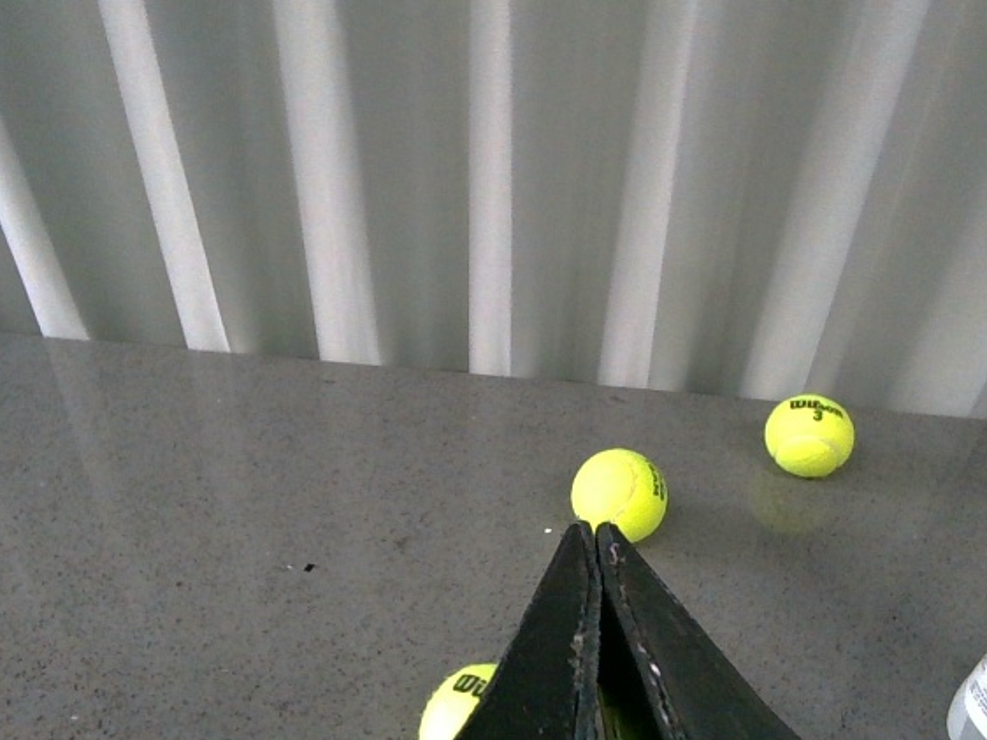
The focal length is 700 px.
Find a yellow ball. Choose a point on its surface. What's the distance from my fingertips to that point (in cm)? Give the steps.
Where the fingertips would meet: at (578, 551), depth ≈ 10.2 cm
Yellow ball: at (617, 486), depth ≈ 47.4 cm
Ahead = object depth - fingertip depth = 47.4 - 10.2 = 37.2 cm
Right of the fingertips ≈ 5.8 cm
Down from the fingertips ≈ 3.4 cm
Straight-line distance = √(ahead² + right² + down²) = √(37.2² + 5.8² + 3.4²) = 37.8 cm
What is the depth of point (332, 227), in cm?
64.2
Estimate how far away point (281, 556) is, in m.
0.475
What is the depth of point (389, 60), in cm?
57.2
